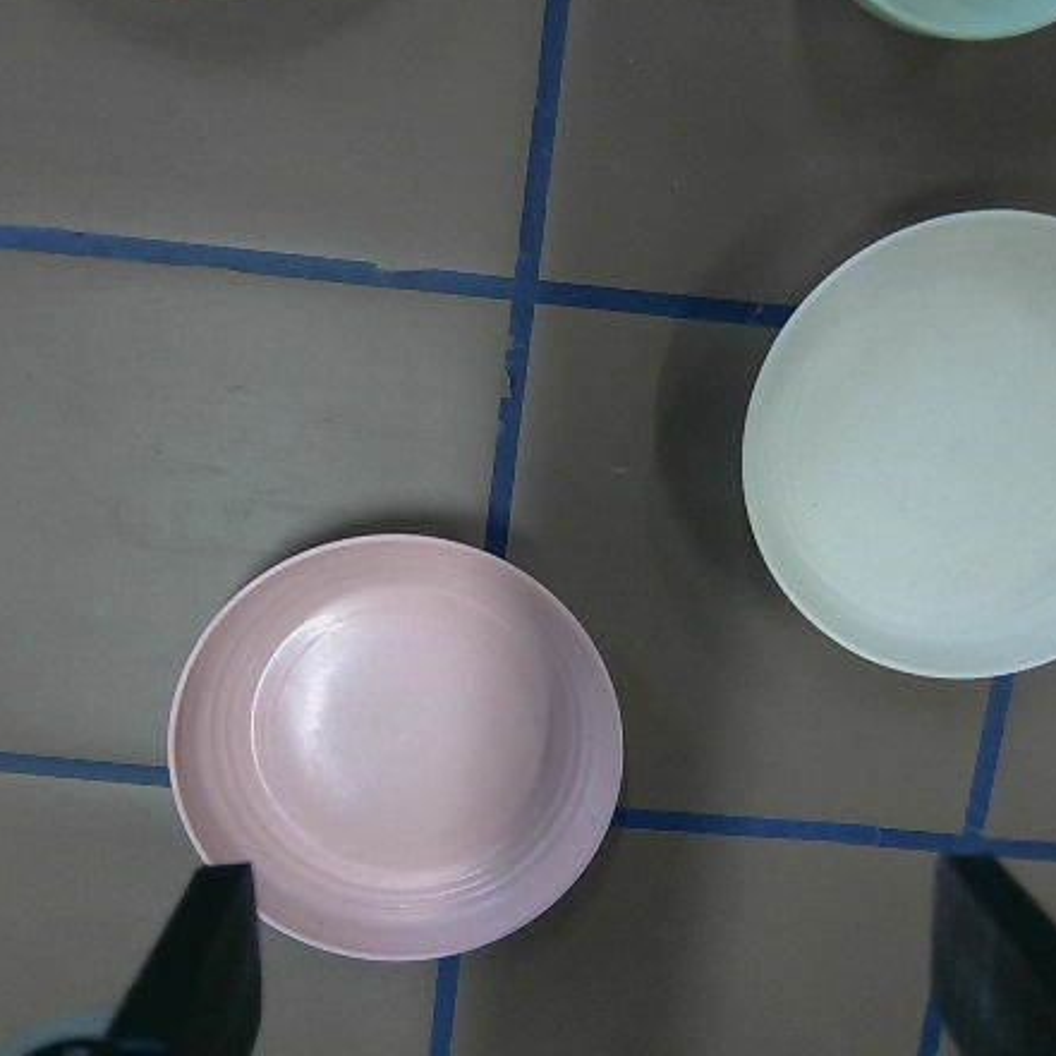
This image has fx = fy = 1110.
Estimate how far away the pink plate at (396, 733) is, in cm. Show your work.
Real size: about 20.3 cm
Edge pixels: (242, 590), (553, 902)
Size in pixels = sqrt((553 - 242)^2 + (902 - 590)^2) = 441 px
Distance = focal length * real size / size in pixels = 1110 * 20.3 / 441 = 51.1 cm
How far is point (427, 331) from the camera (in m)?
0.486
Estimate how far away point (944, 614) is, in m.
0.504
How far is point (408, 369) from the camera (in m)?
0.489
